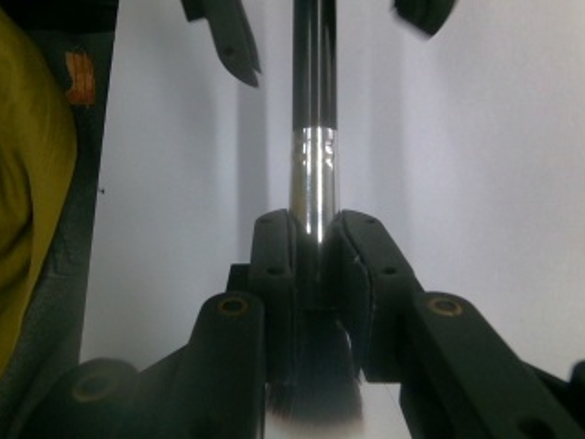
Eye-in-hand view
From where this photo was taken, how far away is the brush seen at column 315, row 174? A rough figure will do. Answer in a sentence.
From the viewpoint of this photo, the brush seen at column 315, row 174 is 3 in away.
From the camera, how far is the surface at column 315, row 383? A rough figure will do. Answer in a sentence.
The camera's distance to the surface at column 315, row 383 comes out to 3 in.
camera to the surface at column 75, row 125 distance pls
A rough figure will do. Answer in a sentence.
From where the picture was taken, the surface at column 75, row 125 is about 10 in away.
What is the direct line distance between the surface at column 61, row 123 and the brush seen at column 315, row 174? A rough figure will do. Answer in a sentence.
The brush seen at column 315, row 174 lies at a distance from the surface at column 61, row 123 of about 9 in.
Is the surface at column 150, row 322 farther from the camera than the surface at column 61, row 123? (Y/N)
N
